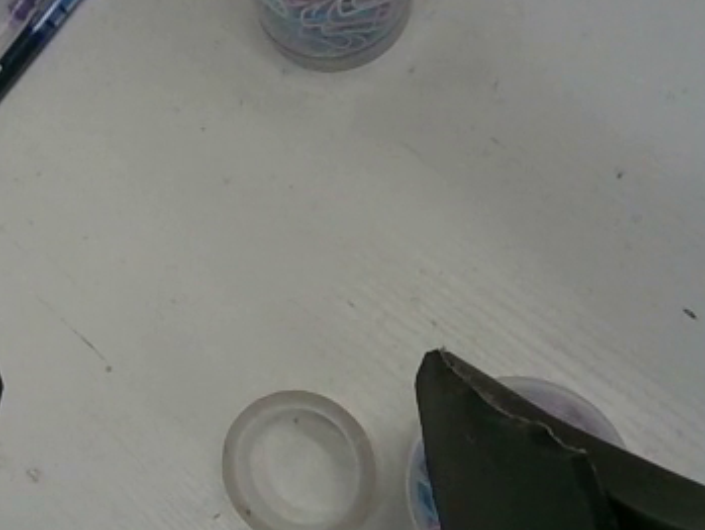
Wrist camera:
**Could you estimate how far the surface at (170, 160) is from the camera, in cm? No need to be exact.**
30cm.

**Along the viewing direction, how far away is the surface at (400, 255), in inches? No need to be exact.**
11in.

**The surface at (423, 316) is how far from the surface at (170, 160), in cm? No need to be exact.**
11cm.

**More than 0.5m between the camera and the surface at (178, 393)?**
No.

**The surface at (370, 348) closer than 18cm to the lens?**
No.

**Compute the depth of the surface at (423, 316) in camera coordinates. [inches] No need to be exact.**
11in.

